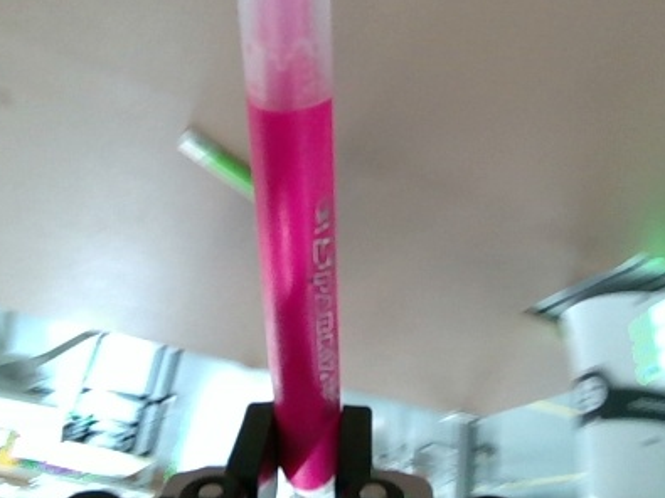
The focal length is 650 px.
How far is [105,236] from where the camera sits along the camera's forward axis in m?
0.818

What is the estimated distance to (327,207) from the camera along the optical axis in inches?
4.72

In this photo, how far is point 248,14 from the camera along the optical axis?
0.332ft

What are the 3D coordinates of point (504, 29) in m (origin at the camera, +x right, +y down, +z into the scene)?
(0.115, -0.147, 0.424)

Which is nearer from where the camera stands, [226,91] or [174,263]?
[226,91]

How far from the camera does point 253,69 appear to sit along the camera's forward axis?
106 millimetres

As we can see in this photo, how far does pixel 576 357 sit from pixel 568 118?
34.8 centimetres

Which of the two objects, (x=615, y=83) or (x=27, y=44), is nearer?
(x=615, y=83)

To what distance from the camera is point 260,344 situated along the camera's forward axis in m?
1.101

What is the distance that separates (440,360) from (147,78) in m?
0.683

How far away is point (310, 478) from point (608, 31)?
37.6 centimetres

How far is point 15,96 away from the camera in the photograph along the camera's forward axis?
583 millimetres

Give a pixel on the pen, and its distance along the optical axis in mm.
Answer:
[290, 189], 114 mm

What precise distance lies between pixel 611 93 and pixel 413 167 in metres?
0.184

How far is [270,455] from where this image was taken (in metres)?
0.147

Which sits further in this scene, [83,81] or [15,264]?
[15,264]

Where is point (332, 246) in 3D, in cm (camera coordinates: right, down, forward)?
(0.0, -0.1, 12.6)

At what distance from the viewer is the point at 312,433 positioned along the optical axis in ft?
0.469
